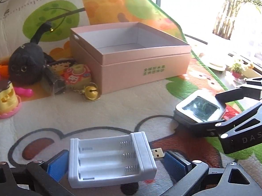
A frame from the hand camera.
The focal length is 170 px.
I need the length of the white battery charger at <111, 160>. Around 7.3 cm, longest side.
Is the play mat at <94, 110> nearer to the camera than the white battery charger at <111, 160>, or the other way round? Going with the white battery charger.
